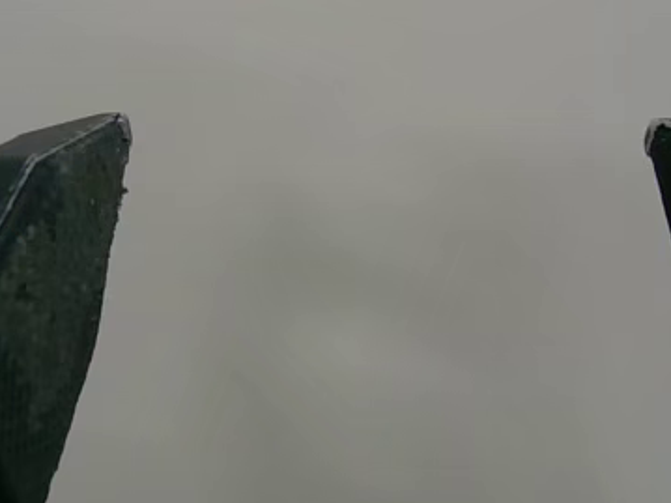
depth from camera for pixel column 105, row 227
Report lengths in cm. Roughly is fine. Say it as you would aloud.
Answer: Nine centimetres
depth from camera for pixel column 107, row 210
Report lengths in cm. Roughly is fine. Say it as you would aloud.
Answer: Nine centimetres
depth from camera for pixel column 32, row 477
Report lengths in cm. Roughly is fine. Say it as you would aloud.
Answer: Seven centimetres
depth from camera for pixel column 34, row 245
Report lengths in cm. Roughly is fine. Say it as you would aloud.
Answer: Seven centimetres
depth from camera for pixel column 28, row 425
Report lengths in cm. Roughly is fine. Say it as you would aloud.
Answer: Seven centimetres
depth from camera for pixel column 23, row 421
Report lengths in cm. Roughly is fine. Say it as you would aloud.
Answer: Seven centimetres
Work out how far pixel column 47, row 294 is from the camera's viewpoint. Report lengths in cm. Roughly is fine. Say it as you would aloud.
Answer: Seven centimetres
